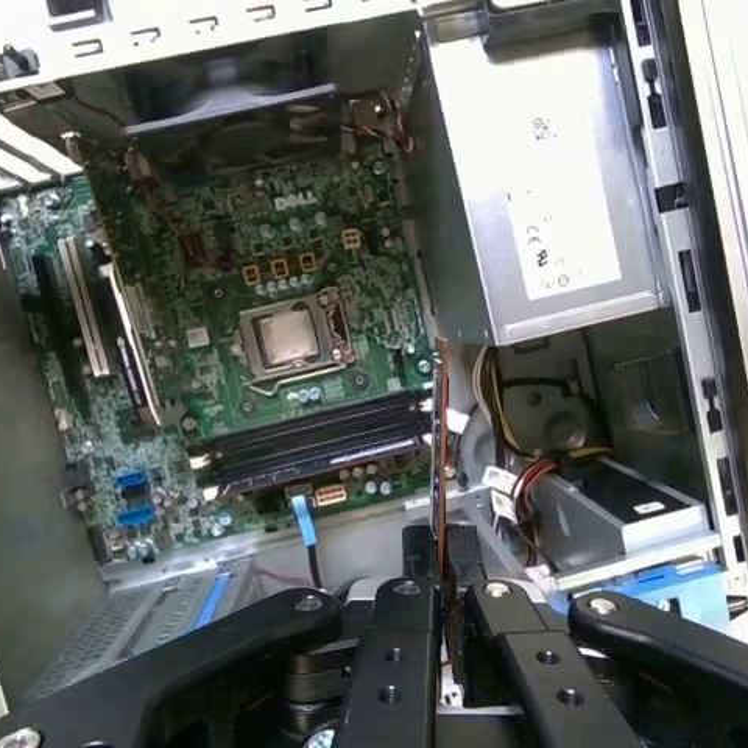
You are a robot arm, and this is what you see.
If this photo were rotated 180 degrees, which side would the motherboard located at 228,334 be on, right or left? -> right
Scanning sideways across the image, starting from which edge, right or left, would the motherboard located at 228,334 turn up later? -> right
